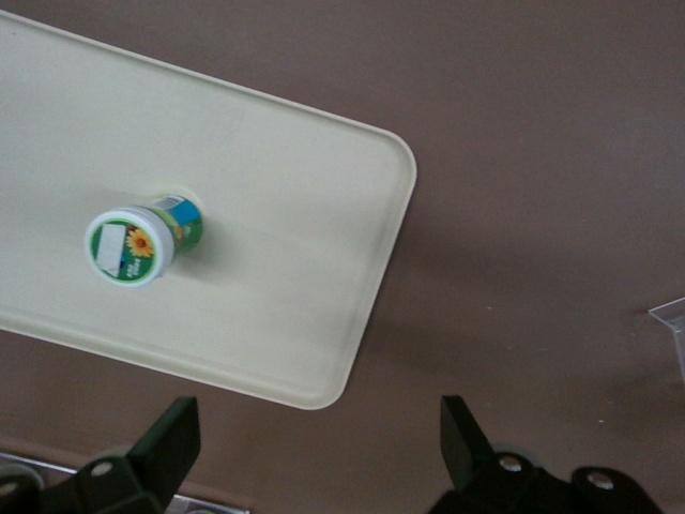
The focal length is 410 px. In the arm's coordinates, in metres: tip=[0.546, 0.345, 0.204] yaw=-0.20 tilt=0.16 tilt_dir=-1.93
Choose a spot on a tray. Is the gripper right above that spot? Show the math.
Tray: at (301, 190)
Where the gripper would land: (342, 249)
Error right in the image ≈ -0.033 m
Error up in the image ≈ 0.052 m
Image right, in the arm's axes = (cos(yaw), sin(yaw)) = (cos(-0.20), sin(-0.20)) = (0.980, -0.199)
Image up, in the arm's axes = (-sin(yaw), cos(yaw)) = (0.199, 0.980)
Move = error right × image right + error up × image up = -0.033 × (0.980, -0.199) + 0.052 × (0.199, 0.980) = (-0.022, 0.058) m
New position = tip + move = (0.546, 0.345) + (-0.022, 0.058) = (0.524, 0.403) m
Length of the move = √((-0.022)² + 0.058²) = 0.062 m
Lined up (within 0.02 m)? 0.062 ≥ 0.02, so no
